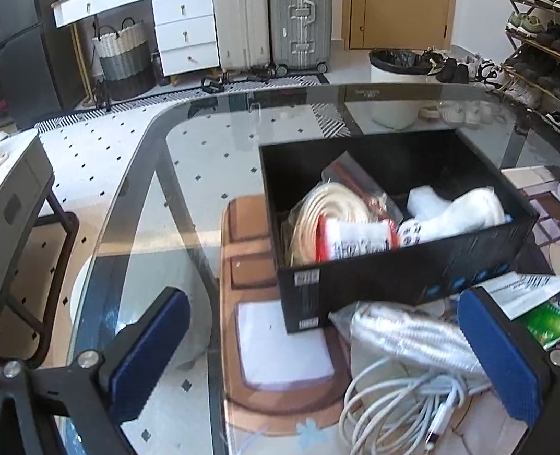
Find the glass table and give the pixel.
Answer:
[144, 183]

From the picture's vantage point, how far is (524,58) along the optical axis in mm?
1148

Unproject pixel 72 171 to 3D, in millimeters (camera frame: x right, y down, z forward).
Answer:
(-902, -209, 1157)

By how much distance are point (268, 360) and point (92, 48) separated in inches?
87.36

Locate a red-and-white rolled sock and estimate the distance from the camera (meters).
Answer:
(358, 241), 0.202 meters

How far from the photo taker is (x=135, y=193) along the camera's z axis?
0.329 metres

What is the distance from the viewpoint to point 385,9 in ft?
5.853

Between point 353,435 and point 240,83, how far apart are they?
175.5 cm

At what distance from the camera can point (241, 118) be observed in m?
0.451

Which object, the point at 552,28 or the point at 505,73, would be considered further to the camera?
the point at 505,73

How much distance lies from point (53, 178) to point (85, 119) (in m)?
0.987

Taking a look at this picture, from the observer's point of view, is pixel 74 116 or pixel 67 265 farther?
pixel 74 116

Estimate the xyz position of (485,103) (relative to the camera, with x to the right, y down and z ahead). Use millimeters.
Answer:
(368, -222, 462)

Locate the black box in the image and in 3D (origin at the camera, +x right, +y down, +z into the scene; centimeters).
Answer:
[395,262], at (6.0, 1.9, 16.1)

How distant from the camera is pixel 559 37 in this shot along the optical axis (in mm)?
855

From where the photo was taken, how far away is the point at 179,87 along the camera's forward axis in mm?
1677

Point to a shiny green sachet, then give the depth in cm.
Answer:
(554,319), 14.1 cm

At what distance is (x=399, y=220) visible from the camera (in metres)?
0.255

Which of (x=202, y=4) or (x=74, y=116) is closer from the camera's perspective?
(x=202, y=4)

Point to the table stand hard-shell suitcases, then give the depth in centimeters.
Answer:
[300,14], 141.3 centimeters

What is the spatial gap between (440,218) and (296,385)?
14.6 centimetres

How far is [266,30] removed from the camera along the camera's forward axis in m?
1.488

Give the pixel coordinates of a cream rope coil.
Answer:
(327, 210)
